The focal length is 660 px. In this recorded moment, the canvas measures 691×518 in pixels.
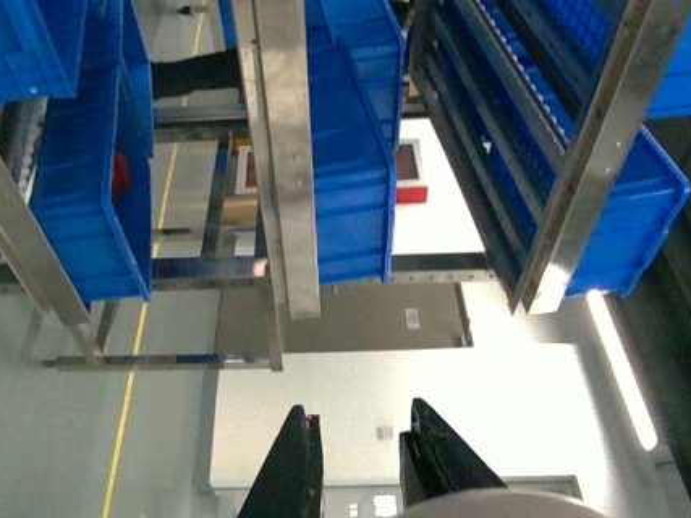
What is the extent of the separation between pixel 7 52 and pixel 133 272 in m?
0.554

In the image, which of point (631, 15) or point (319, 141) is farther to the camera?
point (319, 141)

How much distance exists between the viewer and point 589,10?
116.7 centimetres

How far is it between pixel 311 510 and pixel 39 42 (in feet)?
3.637

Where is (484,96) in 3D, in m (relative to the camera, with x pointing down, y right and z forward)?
(-0.398, 0.339, 1.636)

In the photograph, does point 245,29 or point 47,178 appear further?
point 47,178

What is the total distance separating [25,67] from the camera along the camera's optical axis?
104.0 centimetres

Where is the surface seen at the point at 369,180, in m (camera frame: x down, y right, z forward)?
(-0.145, 0.044, 1.227)

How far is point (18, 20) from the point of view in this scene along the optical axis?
3.192ft

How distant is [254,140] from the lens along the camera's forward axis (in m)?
1.096

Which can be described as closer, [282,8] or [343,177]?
[282,8]

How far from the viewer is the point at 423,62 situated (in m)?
2.103

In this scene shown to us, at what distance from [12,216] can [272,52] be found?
2.040ft

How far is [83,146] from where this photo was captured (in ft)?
4.452

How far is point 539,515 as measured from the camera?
0.070 metres

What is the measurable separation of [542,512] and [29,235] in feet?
4.421

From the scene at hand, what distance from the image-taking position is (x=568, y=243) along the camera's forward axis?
1329mm

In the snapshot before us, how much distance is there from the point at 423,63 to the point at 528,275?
3.178 feet

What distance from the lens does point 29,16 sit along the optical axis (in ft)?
3.180

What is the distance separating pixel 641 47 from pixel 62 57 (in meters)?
0.966

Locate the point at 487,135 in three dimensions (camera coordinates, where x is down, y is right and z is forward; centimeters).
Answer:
(-32.6, 37.5, 176.4)
